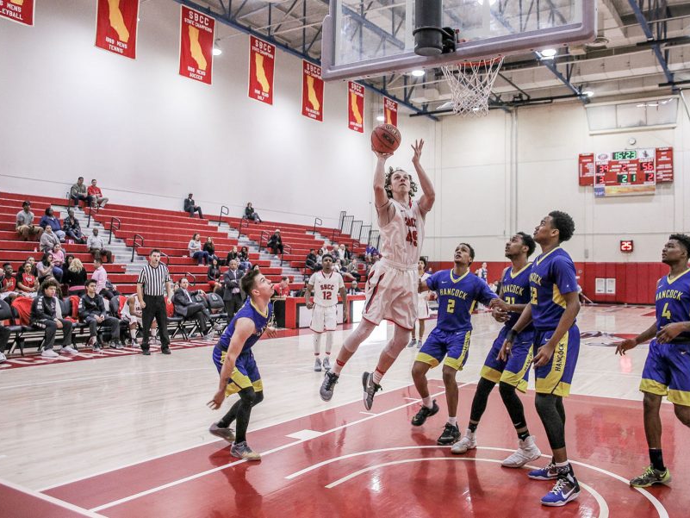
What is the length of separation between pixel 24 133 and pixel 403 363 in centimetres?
1218

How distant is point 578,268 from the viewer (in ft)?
84.0

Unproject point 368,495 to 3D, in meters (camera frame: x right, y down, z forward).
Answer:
(0.15, 1.52, 3.85)

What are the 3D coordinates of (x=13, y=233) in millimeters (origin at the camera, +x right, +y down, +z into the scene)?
(-7549, -589, 13710)

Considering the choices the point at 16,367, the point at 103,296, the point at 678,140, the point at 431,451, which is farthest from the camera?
the point at 678,140

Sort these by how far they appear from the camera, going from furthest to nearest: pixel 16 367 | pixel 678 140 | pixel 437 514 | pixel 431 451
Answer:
1. pixel 678 140
2. pixel 16 367
3. pixel 431 451
4. pixel 437 514

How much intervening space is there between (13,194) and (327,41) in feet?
39.5

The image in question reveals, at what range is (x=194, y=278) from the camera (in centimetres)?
1551

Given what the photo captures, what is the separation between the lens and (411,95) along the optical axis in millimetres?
26239

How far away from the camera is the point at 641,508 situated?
3.63 meters

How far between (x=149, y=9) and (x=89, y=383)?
1456cm

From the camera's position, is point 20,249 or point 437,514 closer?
point 437,514

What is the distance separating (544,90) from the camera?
26.3 meters

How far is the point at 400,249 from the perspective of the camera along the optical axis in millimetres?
4869

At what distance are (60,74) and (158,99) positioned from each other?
309cm

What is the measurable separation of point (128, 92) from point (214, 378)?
42.2 feet

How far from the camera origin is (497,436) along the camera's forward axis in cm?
530

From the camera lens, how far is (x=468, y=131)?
28.0m

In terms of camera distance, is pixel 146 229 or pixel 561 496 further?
pixel 146 229

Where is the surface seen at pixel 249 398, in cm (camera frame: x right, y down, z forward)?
(-73, 107, 460)

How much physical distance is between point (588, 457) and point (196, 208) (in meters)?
16.8

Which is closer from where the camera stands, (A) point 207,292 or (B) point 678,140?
(A) point 207,292

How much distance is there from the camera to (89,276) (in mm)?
13425
